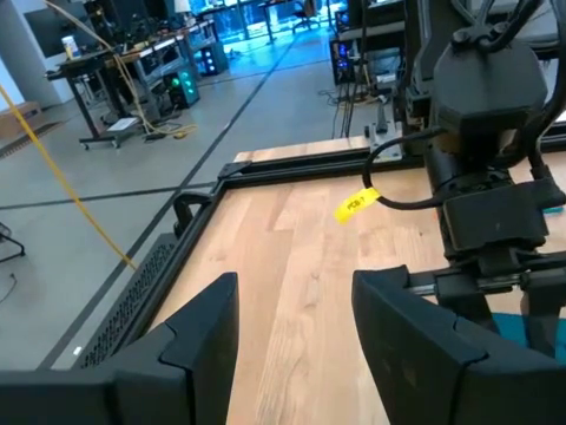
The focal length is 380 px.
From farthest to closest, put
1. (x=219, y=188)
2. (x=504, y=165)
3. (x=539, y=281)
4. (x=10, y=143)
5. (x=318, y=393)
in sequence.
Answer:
(x=10, y=143) > (x=219, y=188) > (x=318, y=393) > (x=504, y=165) > (x=539, y=281)

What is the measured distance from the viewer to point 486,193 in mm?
238

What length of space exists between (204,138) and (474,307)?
3591mm

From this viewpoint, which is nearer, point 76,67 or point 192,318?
point 192,318

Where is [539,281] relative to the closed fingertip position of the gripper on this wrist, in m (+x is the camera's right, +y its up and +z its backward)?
(0.151, -0.021, -0.128)

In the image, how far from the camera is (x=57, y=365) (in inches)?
60.56

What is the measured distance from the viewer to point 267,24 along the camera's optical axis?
222.81 inches

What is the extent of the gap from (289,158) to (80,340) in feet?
4.745

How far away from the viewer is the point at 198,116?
4339 millimetres

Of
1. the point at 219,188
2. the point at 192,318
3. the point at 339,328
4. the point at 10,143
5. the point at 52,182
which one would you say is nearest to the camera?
the point at 192,318

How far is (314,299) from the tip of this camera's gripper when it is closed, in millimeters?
341

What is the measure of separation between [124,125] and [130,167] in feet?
3.403

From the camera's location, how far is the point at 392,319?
82 mm

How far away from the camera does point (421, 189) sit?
0.590m

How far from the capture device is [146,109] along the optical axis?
4.398 m

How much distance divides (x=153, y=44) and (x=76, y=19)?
1.003 meters

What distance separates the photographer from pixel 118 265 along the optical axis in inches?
83.22

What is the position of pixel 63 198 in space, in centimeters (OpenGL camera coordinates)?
(-187.5, 11.5, -312.1)

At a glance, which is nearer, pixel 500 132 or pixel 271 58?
pixel 500 132

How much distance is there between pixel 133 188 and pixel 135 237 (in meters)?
0.799

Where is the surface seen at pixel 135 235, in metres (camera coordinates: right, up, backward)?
(-0.933, -0.145, -2.342)

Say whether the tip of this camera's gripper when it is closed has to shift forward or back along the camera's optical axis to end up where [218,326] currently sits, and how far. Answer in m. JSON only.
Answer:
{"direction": "back", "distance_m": 0.035}

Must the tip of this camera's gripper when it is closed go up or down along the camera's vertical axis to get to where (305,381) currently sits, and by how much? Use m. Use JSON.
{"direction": "down", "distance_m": 0.136}

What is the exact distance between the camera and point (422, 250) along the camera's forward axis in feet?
1.556

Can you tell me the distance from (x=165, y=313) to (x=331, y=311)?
0.679 feet

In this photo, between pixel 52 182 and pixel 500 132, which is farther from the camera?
pixel 52 182

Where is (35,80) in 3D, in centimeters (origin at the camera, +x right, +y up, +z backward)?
(-374.2, 199.0, -551.4)
